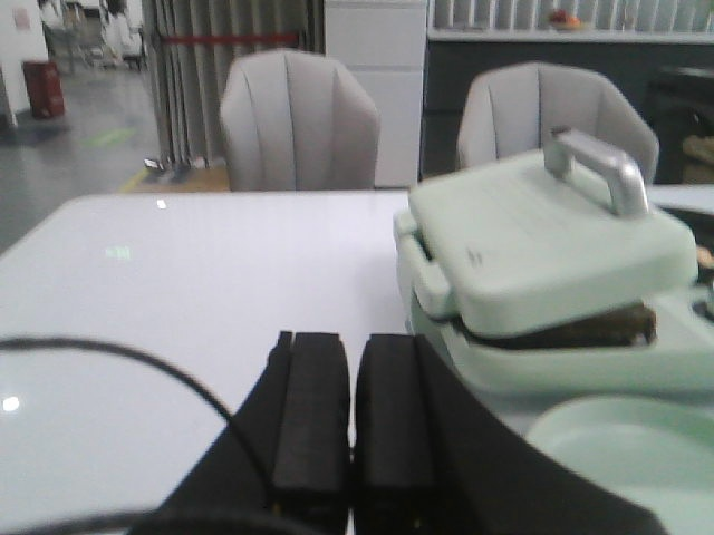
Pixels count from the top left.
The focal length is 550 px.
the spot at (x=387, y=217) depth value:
79.2 cm.
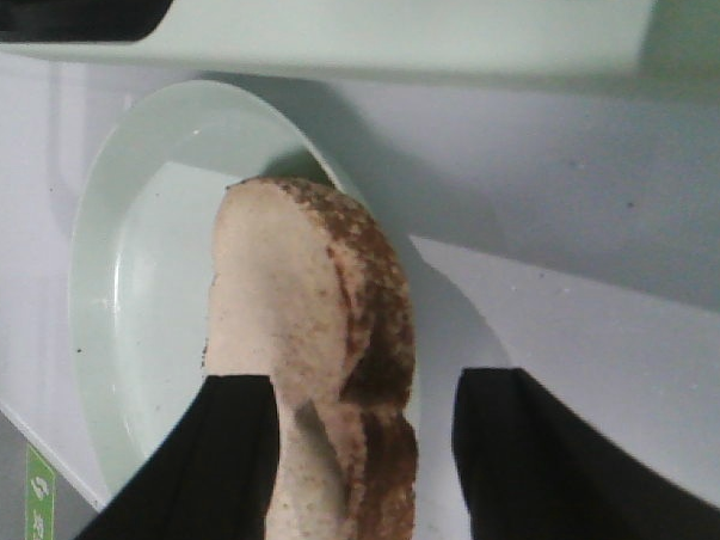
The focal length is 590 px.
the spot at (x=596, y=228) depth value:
13.4 cm.
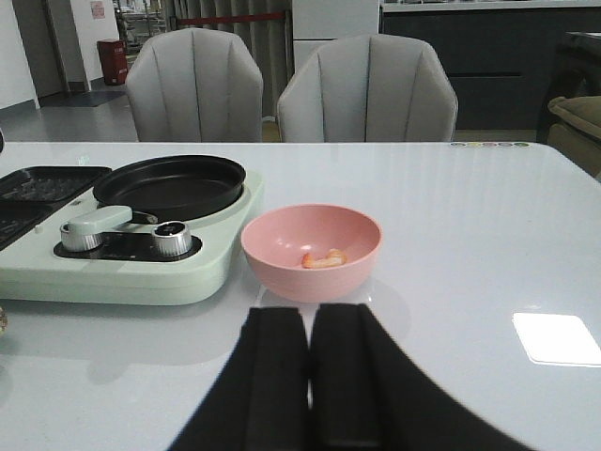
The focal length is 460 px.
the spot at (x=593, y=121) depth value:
134.2 cm.
